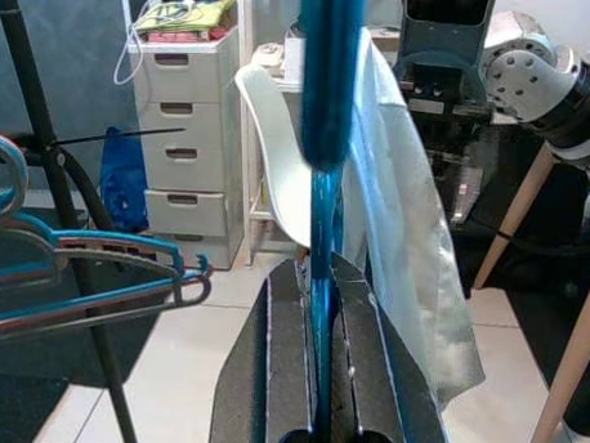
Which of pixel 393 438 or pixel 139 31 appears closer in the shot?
pixel 393 438

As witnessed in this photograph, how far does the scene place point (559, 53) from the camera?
0.356 m

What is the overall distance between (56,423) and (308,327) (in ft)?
4.110

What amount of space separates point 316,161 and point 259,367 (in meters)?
0.030

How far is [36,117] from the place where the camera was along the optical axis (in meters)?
0.570

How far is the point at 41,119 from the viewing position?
0.574 m

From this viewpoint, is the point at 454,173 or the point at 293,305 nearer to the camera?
the point at 293,305

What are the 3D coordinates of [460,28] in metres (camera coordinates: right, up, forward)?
(0.091, 0.106, 0.287)

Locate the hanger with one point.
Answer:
[330,52]

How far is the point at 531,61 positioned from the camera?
1.121ft

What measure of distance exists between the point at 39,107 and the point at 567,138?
1.746 feet

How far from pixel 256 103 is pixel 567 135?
2.456ft

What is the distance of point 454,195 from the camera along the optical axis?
308 millimetres

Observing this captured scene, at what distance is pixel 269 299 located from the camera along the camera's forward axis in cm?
8.5

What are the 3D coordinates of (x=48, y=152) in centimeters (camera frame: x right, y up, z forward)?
(-24.1, 6.8, 49.8)

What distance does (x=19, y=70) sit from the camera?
0.585 metres

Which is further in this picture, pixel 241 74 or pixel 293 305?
pixel 241 74

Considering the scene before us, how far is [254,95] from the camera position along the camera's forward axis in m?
1.049
